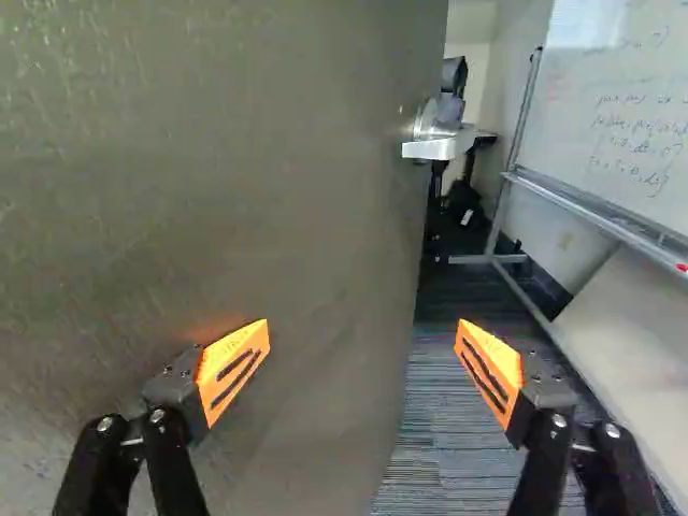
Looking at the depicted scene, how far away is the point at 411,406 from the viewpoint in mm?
1028

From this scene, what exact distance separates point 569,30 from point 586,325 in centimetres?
123.9

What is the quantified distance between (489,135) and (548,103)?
1.14m

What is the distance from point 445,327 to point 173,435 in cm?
142.4

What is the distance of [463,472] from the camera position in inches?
33.39

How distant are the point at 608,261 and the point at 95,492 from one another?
1535 millimetres

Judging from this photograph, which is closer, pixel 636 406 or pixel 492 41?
pixel 636 406

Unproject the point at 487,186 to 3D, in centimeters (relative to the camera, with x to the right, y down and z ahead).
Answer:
(125.2, -77.3, 237.5)

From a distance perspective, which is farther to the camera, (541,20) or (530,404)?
(541,20)

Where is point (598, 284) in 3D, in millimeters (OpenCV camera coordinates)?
(1071, 65, 1098)

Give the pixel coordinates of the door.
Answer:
[215,128]

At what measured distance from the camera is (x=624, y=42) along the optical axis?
2.529 ft

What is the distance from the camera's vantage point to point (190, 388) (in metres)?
0.11

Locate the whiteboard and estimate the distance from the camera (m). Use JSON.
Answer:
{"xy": [635, 108], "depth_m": 0.758}

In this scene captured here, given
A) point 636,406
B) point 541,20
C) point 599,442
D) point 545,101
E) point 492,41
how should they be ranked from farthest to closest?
point 492,41
point 541,20
point 545,101
point 636,406
point 599,442

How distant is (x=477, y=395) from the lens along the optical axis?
1.07 meters

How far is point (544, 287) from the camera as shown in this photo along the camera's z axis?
1584mm

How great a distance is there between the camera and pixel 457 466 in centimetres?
86.4

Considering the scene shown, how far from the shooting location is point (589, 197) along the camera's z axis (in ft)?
3.12
